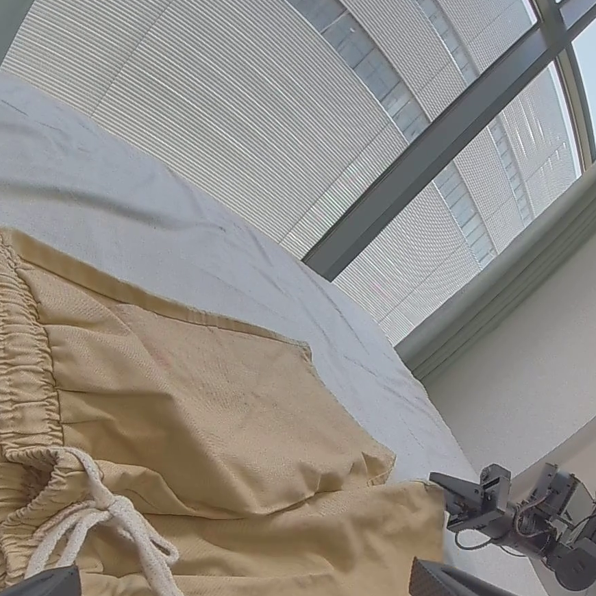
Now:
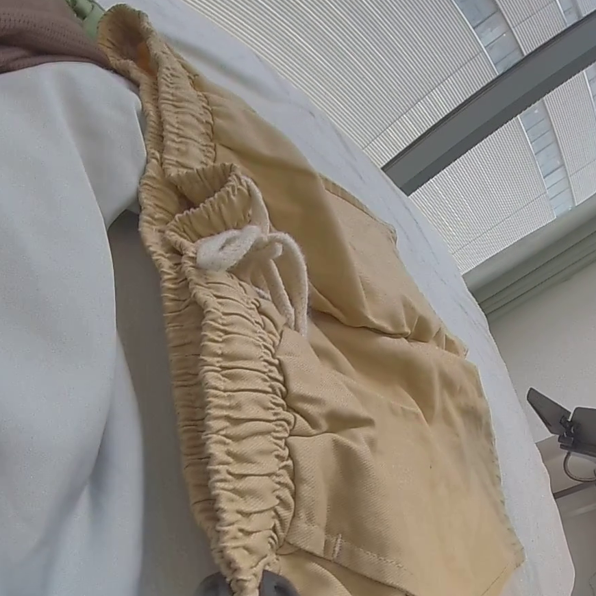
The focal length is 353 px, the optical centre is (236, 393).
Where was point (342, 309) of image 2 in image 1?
[226, 510]
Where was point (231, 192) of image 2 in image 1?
[59, 482]
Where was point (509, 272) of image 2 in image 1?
[441, 333]
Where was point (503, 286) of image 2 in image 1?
[438, 346]
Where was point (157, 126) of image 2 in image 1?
out of view
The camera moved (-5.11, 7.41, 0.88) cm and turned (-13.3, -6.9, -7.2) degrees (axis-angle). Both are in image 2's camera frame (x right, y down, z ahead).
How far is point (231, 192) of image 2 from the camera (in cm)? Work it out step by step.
Match in image 1: (59, 482)
Lens distortion: too large to triangulate
Estimated depth ≈ 12.4 cm
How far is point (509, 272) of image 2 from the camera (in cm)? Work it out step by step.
Match in image 1: (441, 333)
Lens distortion: too large to triangulate
Estimated depth ≈ 137.8 cm
